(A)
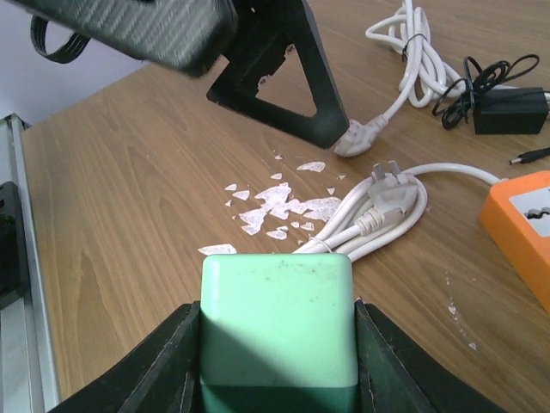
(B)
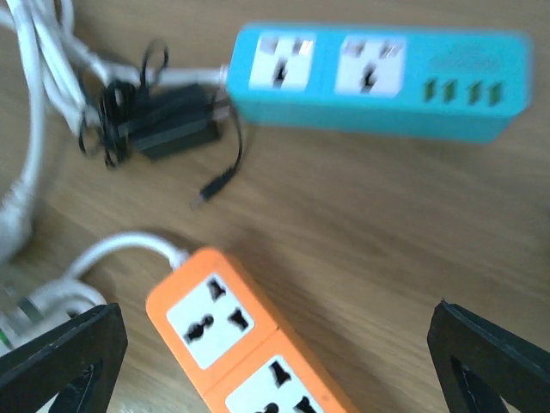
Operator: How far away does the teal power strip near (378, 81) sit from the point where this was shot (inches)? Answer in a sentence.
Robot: The camera is 7.1 in from the teal power strip near (378, 81).
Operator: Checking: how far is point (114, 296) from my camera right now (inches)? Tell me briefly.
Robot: Estimated at 8.2 in.
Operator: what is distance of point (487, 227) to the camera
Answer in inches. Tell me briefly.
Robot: Close to 7.2 in.
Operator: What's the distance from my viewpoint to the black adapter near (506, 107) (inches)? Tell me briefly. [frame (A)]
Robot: 11.0 in or so.
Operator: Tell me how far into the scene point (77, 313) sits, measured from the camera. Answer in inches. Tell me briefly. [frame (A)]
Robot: Maybe 11.2 in.
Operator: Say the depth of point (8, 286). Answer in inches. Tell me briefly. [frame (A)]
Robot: Around 12.1 in.
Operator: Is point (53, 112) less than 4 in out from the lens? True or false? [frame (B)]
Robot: false
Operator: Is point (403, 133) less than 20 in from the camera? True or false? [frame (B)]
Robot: true
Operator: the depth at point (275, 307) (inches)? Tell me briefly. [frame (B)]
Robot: Depth: 7.3 in.
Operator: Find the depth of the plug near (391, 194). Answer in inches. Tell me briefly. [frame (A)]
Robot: Maybe 9.4 in.
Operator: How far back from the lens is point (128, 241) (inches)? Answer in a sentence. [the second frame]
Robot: The camera is 8.1 in from point (128, 241).
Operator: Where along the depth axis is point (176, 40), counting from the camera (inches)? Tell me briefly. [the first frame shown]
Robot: Looks like 2.8 in.
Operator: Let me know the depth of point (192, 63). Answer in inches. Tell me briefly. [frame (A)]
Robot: 2.8 in, roughly.
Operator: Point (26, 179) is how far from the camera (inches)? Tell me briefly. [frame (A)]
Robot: Approximately 17.4 in.
